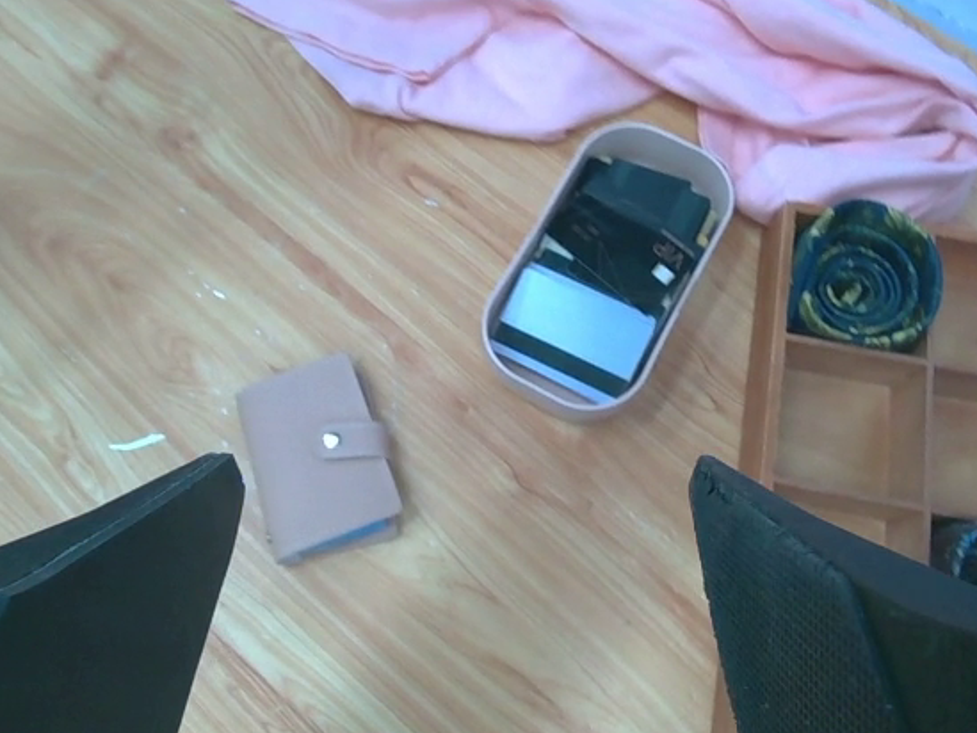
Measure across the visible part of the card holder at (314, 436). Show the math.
Actual size ≈ 11.0 cm
Edges: (298, 366), (343, 546)
Size in pixels = sqrt((343 - 298)^2 + (546 - 366)^2) = 186 px
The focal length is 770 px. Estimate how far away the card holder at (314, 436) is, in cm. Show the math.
Distance = focal length * actual size / size in pixels = 770 * 11.0 / 186 = 45.5 cm
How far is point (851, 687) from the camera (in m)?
0.082
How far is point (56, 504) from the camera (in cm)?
46.0
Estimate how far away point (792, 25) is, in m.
0.507
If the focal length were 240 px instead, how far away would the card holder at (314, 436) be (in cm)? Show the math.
Distance = focal length * actual size / size in pixels = 240 * 11.0 / 186 = 14.2 cm
